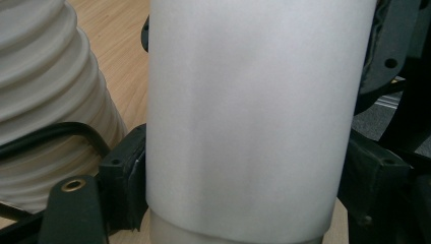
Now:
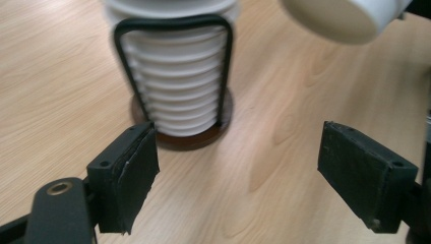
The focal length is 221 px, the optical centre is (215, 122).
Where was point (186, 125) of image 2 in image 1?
hidden
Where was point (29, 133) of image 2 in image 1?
out of view
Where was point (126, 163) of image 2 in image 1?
on the gripper
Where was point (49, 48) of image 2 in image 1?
out of view
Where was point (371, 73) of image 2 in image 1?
hidden
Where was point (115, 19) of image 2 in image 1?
out of view
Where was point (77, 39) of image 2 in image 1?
out of view
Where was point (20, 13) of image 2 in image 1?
out of view
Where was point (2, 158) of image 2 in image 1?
out of view
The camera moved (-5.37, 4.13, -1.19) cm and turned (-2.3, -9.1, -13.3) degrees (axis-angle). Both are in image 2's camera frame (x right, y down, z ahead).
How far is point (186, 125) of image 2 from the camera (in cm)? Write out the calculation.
In image 1: hidden, so can't triangulate
Depth by eye ≈ 19.6 cm
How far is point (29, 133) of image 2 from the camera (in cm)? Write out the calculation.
In image 1: out of view, so can't triangulate
Depth by eye ≈ 21.3 cm
